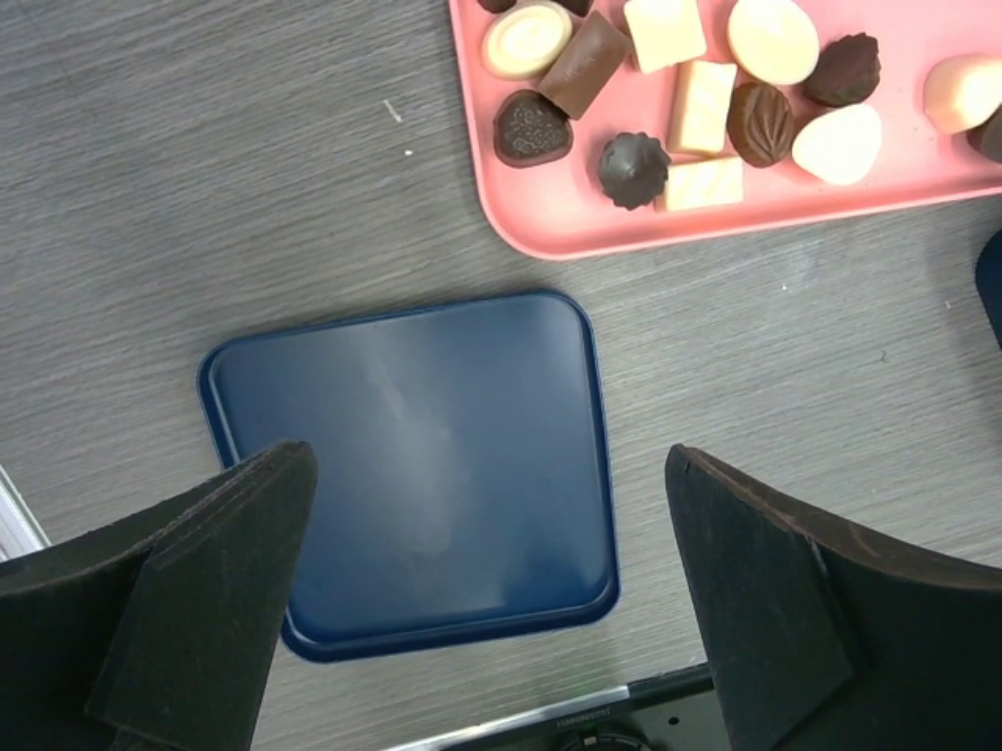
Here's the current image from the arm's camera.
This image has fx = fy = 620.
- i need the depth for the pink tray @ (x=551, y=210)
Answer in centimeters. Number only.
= 27.2
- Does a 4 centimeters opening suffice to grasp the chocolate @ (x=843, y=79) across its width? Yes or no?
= yes
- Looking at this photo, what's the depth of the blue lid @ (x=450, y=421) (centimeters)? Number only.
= 30.5
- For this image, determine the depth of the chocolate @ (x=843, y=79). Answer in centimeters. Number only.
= 24.0
